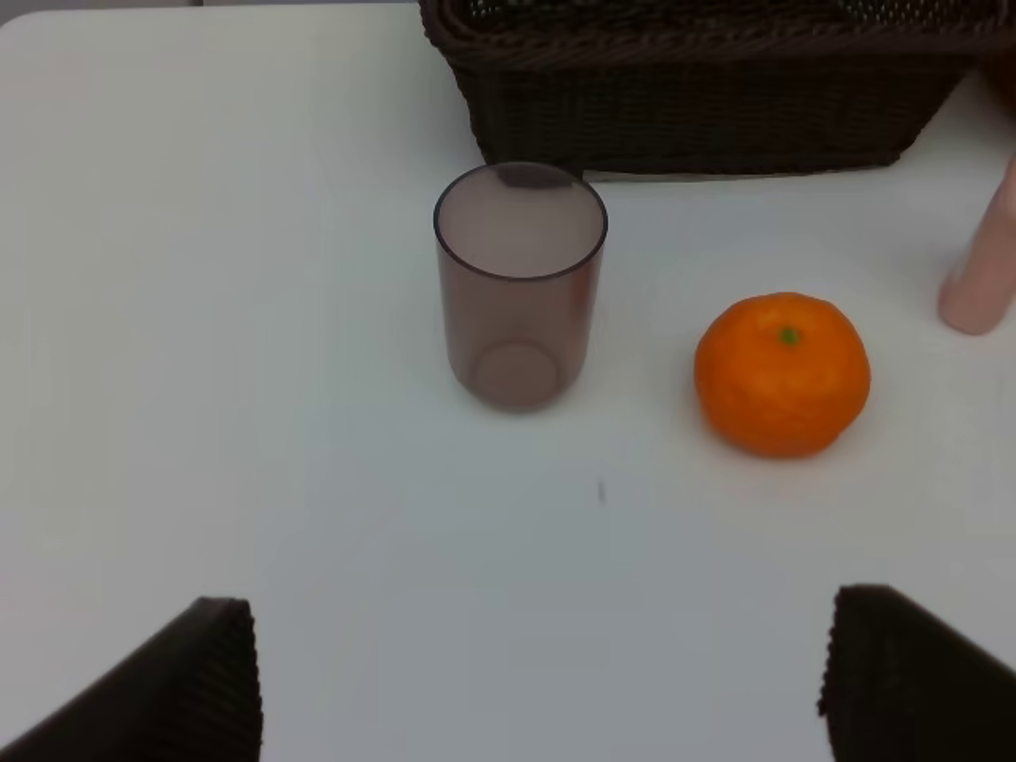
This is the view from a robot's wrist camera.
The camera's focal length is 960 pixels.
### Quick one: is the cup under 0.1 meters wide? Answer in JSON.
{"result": true}

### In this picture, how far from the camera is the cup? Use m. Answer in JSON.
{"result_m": 0.368}

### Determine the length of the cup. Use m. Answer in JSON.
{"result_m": 0.112}

